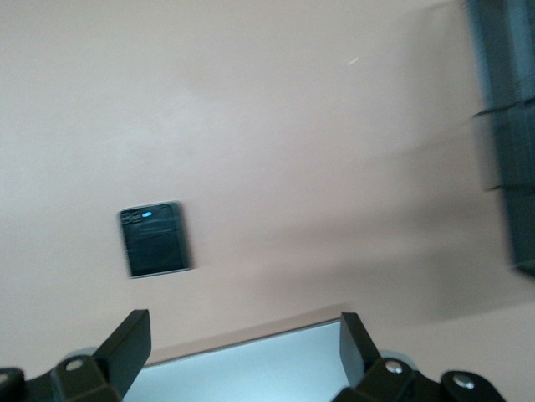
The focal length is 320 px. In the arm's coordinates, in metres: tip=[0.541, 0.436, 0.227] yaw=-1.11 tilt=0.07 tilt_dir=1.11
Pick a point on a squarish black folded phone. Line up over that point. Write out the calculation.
Squarish black folded phone: pixel (155, 239)
Spot straight below the gripper: (267, 240)
Gap right in the image ≈ -0.135 m
Gap up in the image ≈ 0.002 m
Image right, in the arm's axes = (cos(yaw), sin(yaw)) = (cos(-1.11), sin(-1.11)) = (0.445, -0.896)
Image up, in the arm's axes = (-sin(yaw), cos(yaw)) = (0.896, 0.445)
Move = gap right · image right + gap up · image up = -0.135 · (0.445, -0.896) + 0.002 · (0.896, 0.445) = (-0.058, 0.122) m
New position = tip + move = (0.541, 0.436) + (-0.058, 0.122) = (0.483, 0.558) m
Distance to move = √((-0.058)² + 0.122²) = 0.135 m
Lined up before moving (within 0.02 m)? 0.135 ≥ 0.02, so no
